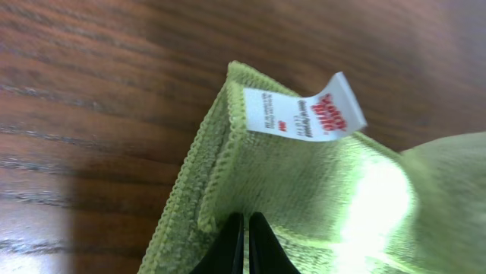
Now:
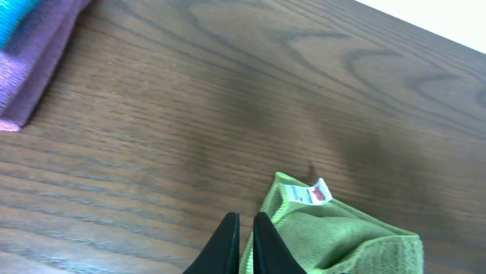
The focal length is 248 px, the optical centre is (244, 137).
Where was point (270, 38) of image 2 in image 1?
out of view
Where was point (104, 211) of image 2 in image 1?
out of view
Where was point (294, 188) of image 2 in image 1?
[268, 98]
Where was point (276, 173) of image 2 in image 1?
[231, 65]
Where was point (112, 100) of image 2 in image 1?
out of view
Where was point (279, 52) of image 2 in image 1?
out of view
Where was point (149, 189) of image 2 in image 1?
out of view
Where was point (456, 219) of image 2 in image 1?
out of view
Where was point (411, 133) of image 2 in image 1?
[464, 21]
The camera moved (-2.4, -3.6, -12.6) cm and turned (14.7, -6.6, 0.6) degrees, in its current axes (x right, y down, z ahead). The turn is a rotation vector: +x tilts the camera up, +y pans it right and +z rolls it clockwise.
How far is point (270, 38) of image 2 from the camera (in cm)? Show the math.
Match in image 1: out of view, so can't triangulate
Estimated depth ≈ 27.1 cm
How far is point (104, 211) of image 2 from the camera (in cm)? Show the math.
Match in image 1: out of view, so can't triangulate
Estimated depth ≈ 18.2 cm
